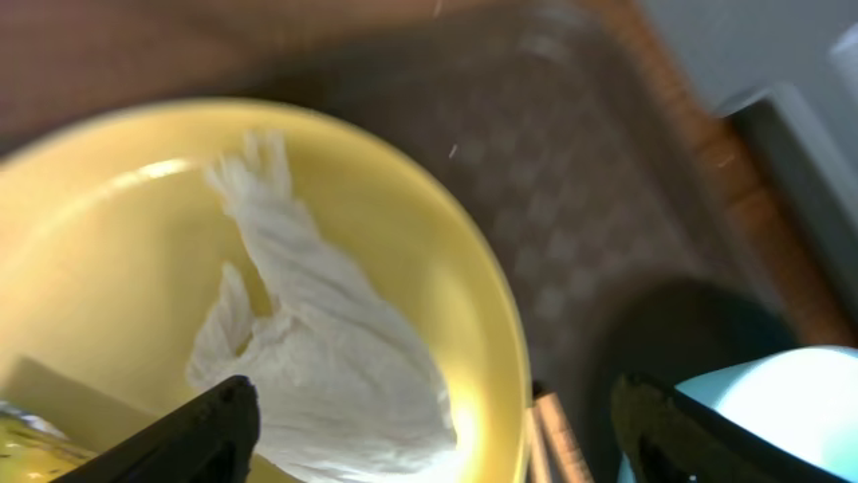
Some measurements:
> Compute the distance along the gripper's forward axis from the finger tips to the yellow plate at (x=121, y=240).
5.5 cm
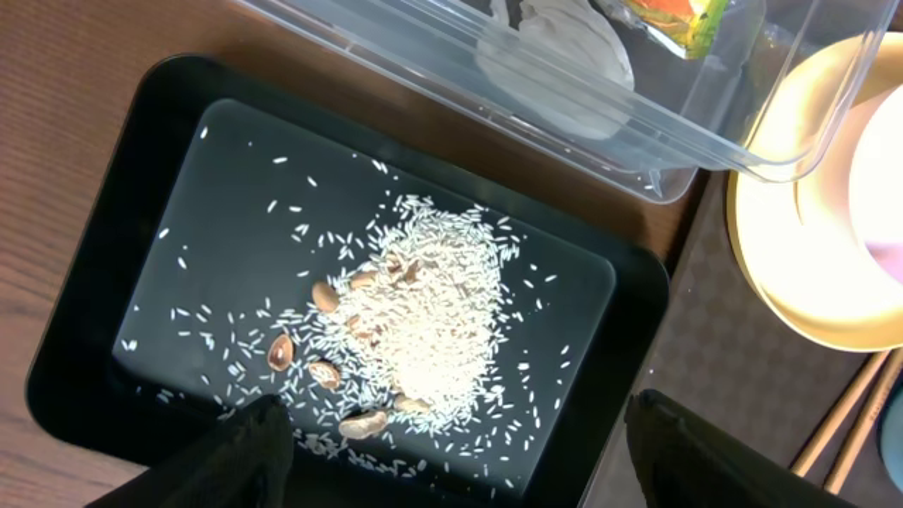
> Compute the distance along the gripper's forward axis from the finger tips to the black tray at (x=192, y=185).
16.0 cm
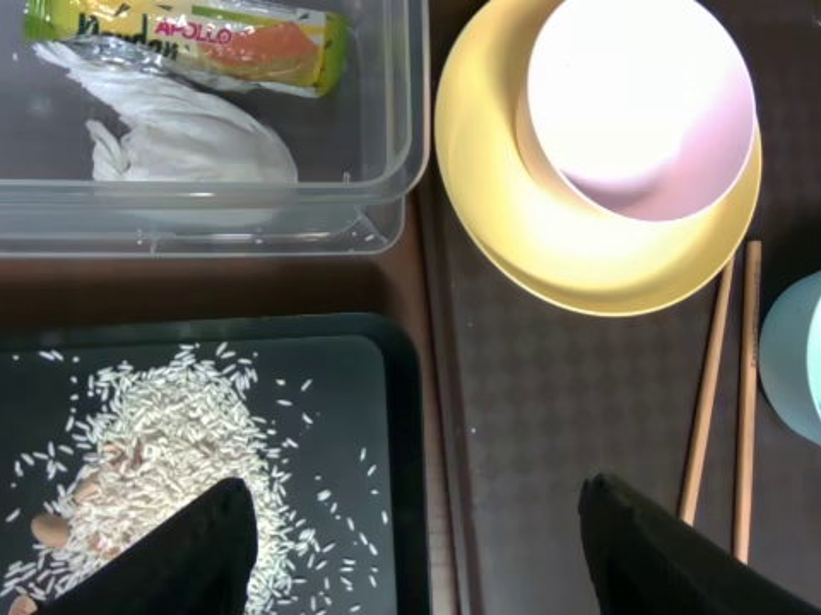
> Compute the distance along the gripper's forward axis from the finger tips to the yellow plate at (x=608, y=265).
21.4 cm
